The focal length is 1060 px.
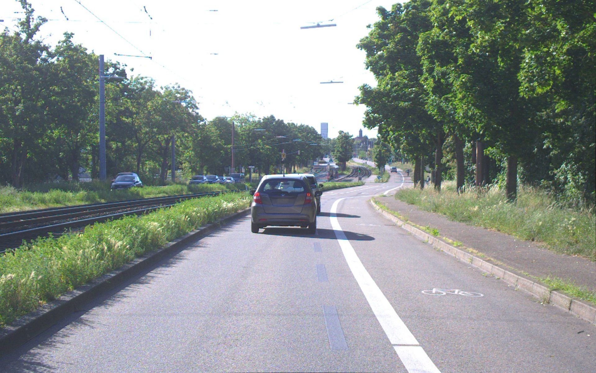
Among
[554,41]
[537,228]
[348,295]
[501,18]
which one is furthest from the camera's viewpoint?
[537,228]

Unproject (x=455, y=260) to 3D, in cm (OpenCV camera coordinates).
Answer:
(301, 144, 2006)

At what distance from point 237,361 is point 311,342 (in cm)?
121

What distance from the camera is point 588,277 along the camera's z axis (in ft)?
48.9

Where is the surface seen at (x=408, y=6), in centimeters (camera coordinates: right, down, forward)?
(436, -679, 4127)

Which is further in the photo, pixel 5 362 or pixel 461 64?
pixel 461 64

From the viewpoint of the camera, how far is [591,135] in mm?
35592

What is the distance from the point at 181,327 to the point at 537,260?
30.2 ft

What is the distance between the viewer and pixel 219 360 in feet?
28.2

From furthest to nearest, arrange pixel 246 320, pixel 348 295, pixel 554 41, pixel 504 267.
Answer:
pixel 554 41 > pixel 504 267 > pixel 348 295 > pixel 246 320

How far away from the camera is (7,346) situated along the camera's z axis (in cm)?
859

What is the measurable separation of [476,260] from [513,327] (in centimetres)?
859

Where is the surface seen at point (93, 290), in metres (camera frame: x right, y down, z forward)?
(-2.32, 1.23, 12.22)

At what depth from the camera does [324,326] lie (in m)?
10.5

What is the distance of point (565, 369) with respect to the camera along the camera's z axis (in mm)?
8607

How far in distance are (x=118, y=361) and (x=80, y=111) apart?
5679 centimetres

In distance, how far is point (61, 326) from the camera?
10.3 m

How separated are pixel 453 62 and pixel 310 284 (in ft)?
58.4

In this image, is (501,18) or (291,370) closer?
(291,370)

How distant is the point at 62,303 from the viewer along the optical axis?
10981 mm

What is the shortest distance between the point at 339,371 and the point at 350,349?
3.38 ft

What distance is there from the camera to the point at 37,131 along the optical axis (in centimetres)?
6314
